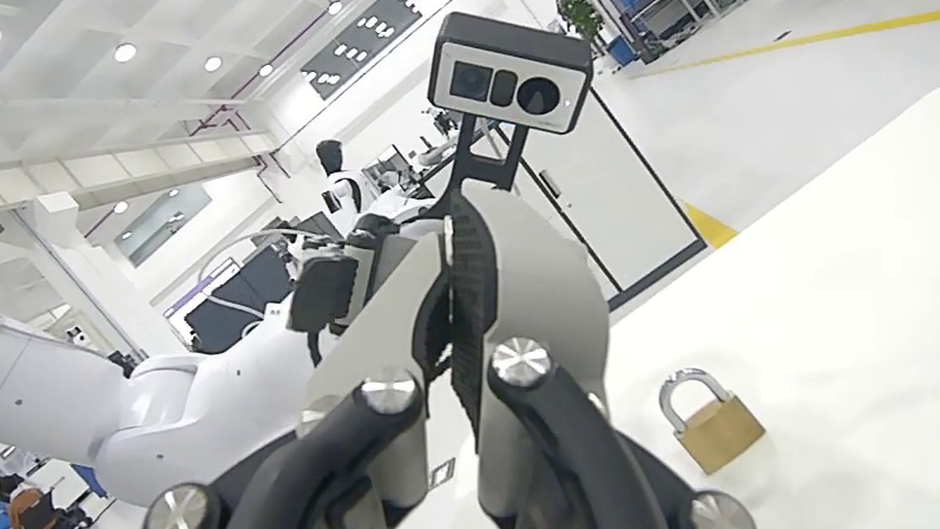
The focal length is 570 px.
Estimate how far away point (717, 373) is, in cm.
40.3
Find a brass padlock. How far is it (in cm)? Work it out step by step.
Position in the image: (721, 428)
Edge pixels: (678, 437), (731, 394)
Span in pixels = sqrt((731 - 678)^2 + (437 - 394)^2) = 68 px
Real span ≈ 4.0 cm
Distance from the camera = focal length * real span / span in pixels = 570 * 4.0 / 68 = 33.5 cm
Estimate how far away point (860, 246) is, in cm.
40.1
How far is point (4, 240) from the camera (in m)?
4.504
